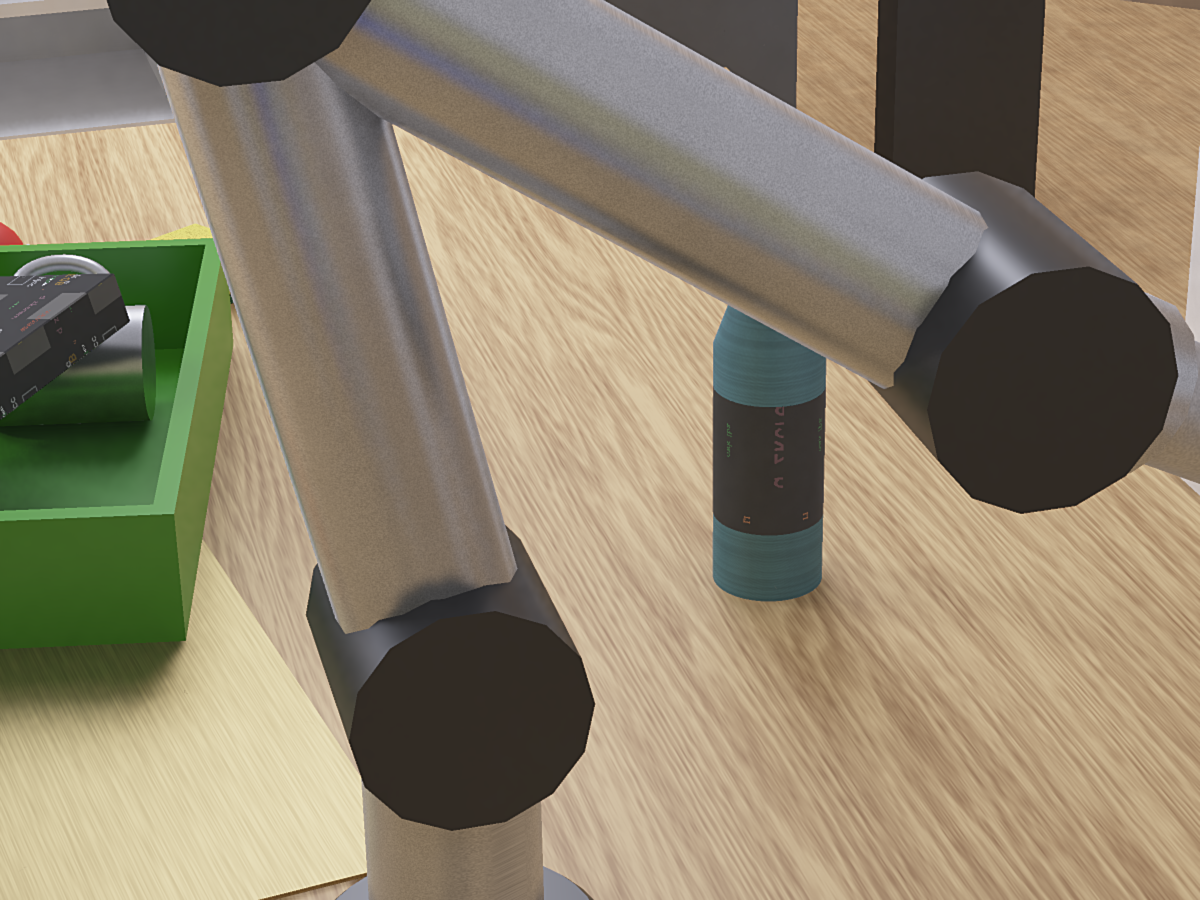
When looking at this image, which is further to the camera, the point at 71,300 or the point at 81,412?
the point at 81,412

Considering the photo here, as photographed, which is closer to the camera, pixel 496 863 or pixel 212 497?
pixel 496 863

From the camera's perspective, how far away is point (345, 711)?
1027mm

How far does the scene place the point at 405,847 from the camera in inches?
42.31

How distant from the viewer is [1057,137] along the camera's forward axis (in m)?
4.062

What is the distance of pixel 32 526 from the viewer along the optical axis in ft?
4.566

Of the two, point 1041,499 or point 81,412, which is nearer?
point 1041,499

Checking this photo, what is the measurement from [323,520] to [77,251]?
779mm

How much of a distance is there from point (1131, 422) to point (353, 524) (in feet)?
0.942

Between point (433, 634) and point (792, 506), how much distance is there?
0.460m

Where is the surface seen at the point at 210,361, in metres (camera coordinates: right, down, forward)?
(-0.233, -0.053, 1.622)

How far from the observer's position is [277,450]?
1.641 m

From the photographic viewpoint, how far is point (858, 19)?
4639 millimetres

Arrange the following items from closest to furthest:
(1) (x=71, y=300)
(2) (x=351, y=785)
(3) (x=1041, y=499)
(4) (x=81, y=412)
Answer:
(3) (x=1041, y=499), (2) (x=351, y=785), (1) (x=71, y=300), (4) (x=81, y=412)

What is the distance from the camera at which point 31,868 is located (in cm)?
123.6

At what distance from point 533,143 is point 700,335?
2.838 ft

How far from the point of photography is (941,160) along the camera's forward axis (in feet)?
11.400

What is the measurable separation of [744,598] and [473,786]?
0.442 metres

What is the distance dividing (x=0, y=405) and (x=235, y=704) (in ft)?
0.791

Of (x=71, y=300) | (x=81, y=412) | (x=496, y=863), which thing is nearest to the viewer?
(x=496, y=863)

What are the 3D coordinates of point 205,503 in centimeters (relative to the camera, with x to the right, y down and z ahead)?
(-22.7, 3.1, 155.8)

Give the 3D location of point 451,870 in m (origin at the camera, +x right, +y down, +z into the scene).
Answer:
(-0.059, 0.167, 1.074)

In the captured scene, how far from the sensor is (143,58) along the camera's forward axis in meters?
3.037
